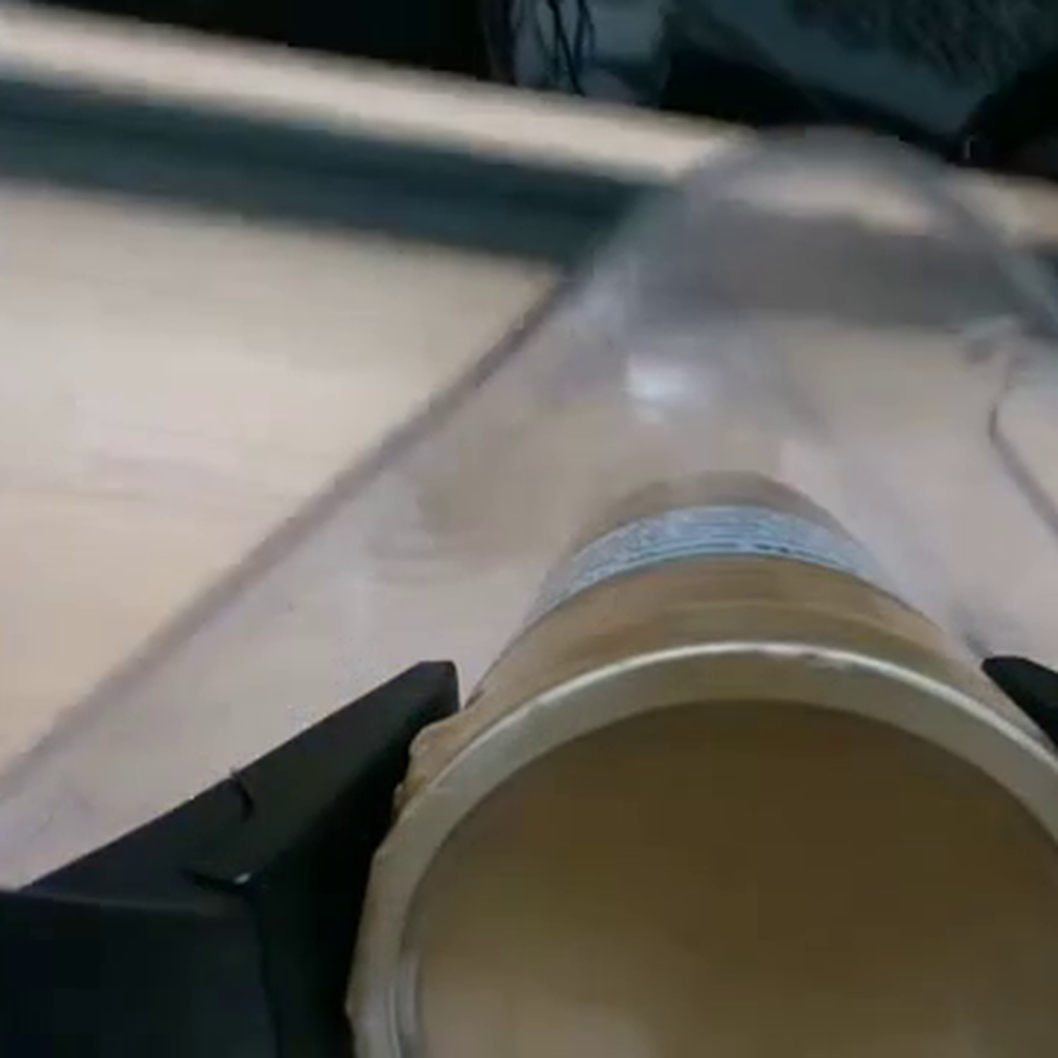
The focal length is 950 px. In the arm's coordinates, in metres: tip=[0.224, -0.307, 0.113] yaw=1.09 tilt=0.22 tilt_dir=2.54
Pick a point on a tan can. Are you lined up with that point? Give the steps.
Tan can: pixel (762, 771)
Going straight down, the gripper lands at: (712, 697)
Gap right in the image ~ -0.001 m
Gap up in the image ~ 0.006 m (measured in the arm's xy plane; from this camera angle, the point appears below the landing spot)
Image right, in the arm's axes = (cos(yaw), sin(yaw)) = (cos(1.09), sin(1.09)) = (0.462, 0.887)
Image up, in the arm's axes = (-sin(yaw), cos(yaw)) = (-0.887, 0.462)
Move = gap right * image right + gap up * image up = -0.001 * (0.462, 0.887) + 0.006 * (-0.887, 0.462) = (-0.006, 0.002) m
Target = tip + move = (0.224, -0.307) + (-0.006, 0.002) = (0.218, -0.305) m
Distance to move = sqrt((-0.006)**2 + 0.002**2) = 0.006 m
Lined up (within 0.02 m)? 0.006 < 0.02, so yes
